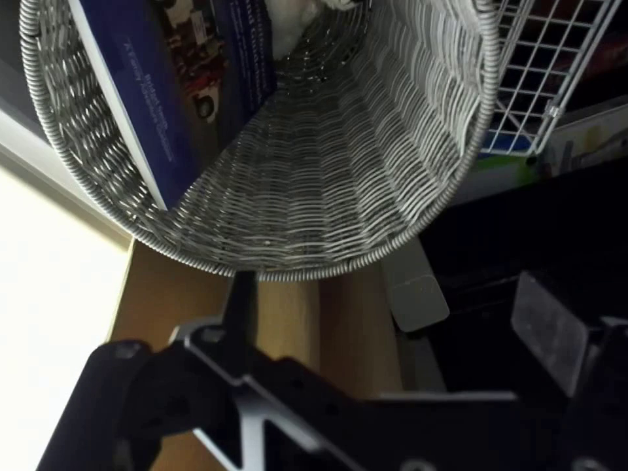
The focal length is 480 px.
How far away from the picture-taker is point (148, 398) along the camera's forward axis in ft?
0.345

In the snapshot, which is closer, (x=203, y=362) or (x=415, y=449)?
(x=415, y=449)

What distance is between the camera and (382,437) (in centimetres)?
7.5

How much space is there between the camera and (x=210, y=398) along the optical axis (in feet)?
0.378

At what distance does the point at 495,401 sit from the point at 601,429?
19 millimetres

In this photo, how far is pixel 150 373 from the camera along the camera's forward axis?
10.5 cm

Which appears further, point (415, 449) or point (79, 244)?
point (79, 244)

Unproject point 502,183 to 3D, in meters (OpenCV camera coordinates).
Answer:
(0.422, -0.117, 1.099)

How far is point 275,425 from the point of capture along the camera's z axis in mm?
90

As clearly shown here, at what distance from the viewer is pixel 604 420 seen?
82 mm

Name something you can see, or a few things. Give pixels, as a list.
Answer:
- basket (322,183)
- blue book (153,111)

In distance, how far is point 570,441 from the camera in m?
0.076

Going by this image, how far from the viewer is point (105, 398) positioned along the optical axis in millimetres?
91

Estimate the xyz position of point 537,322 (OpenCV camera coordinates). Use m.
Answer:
(0.067, 0.026, 0.147)

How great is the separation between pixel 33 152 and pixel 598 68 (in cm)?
109.2

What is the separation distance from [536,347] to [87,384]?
0.125m

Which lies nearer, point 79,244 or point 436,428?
point 436,428

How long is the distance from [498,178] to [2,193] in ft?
3.142
